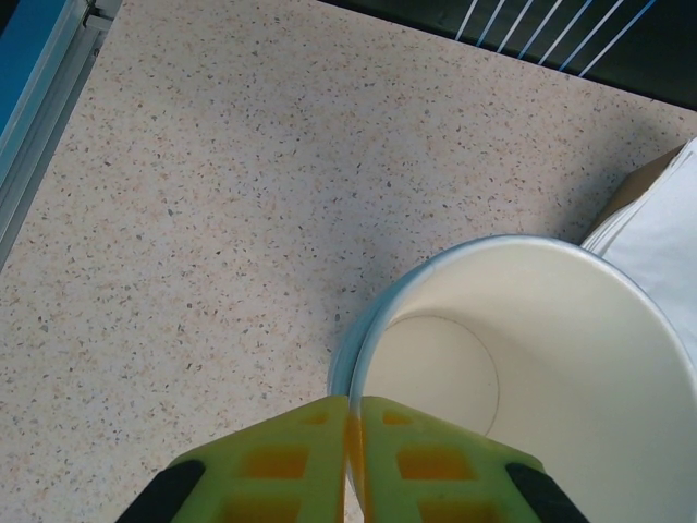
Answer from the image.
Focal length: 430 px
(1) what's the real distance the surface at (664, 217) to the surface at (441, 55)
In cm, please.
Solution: 20.5 centimeters
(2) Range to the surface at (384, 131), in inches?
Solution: 12.7 inches
